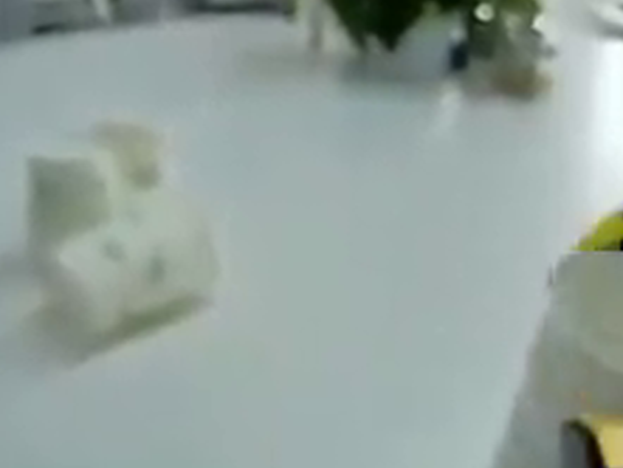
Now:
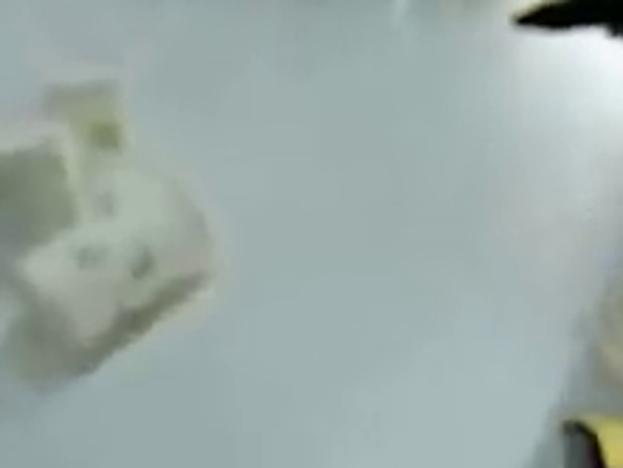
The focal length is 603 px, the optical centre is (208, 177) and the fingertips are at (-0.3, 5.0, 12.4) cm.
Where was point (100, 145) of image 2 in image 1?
[138, 184]
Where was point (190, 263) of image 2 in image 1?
[198, 283]
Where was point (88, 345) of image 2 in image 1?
[106, 332]
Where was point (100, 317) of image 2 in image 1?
[116, 310]
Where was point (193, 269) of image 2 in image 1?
[199, 292]
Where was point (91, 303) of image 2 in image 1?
[111, 294]
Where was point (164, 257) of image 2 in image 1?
[176, 270]
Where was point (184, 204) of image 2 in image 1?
[201, 224]
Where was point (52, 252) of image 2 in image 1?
[83, 241]
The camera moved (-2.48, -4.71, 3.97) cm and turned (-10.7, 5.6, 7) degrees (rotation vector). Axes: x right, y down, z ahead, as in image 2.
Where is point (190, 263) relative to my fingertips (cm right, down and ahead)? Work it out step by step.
Match in image 1: (198, 283)
Lens distortion: small
Corrected for the turn = (198, 283) rotated by (10.7, -5.6, -7) degrees = (145, 174)
Disparity in y = 174 - 263 = -89 px
Pixels from centre = 174 - 177 = -3 px
Depth = (focal length * move down - pixels from centre * move ahead) / disparity = (603 * (-4.71) - (-3) * 3.97) / (-89) = (-2840.13 - (-11.91)) / (-89) = -2828.22 / (-89) = 31.8 cm
Right of the camera = (x - centre x) * depth / focal length = (190 - 208) * 31.8 / 603 = -0.9 cm
Down from the camera = (y - centre y) * depth / focal length = (263 - 177) * 31.8 / 603 = 4.5 cm
From the fingertips = (right, down, depth) - fingertips = (-0.9, 4.5, 31.8) - (-0.3, 5.0, 12.4) = (-0.6, -0.5, 19.4) cm
Is that point where the fingertips would close? no
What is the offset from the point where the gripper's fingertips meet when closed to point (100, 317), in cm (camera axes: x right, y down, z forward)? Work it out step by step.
Match in image 1: (116, 310)
Lens distortion: small
Corrected for the turn = (116, 310) rotated by (10.7, -5.6, -7) degrees = (68, 211)
Disparity in y = 211 - 317 = -106 px
Pixels from centre = 211 - 177 = 34 px
Depth = (focal length * move down - pixels from centre * move ahead) / disparity = (603 * (-4.71) - 34 * 3.97) / (-106) = (-2840.13 - 134.98) / (-106) = -2975.11 / (-106) = 28.1 cm
Right of the camera ≈ -5.2 cm
Down from the camera ≈ 6.7 cm
From the fingertips = (right, down, depth) - fingertips = (-5.2, 6.7, 28.1) - (-0.3, 5.0, 12.4) = (-4.9, 1.7, 15.7) cm
Is that point where the fingertips would close? no
